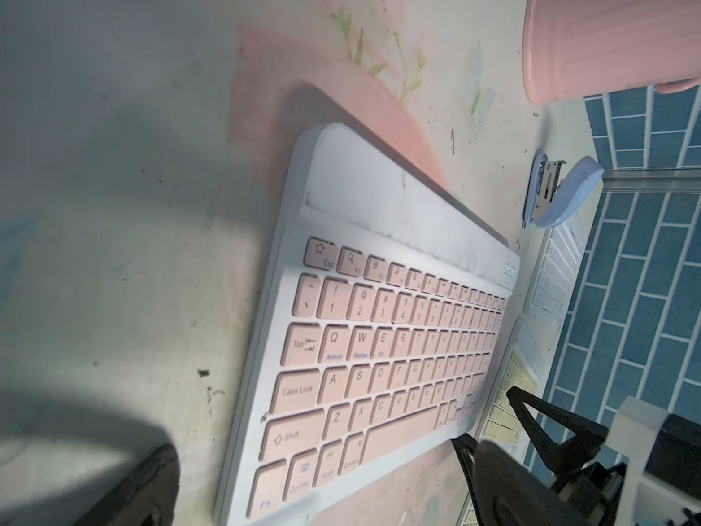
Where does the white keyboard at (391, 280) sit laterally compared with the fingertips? Roughly 29 mm to the right.
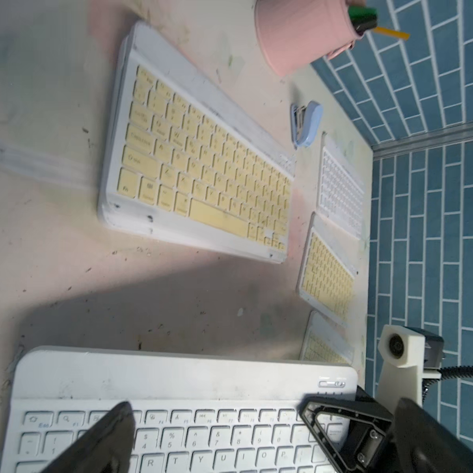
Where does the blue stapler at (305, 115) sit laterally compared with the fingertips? Roughly 63 mm to the right.
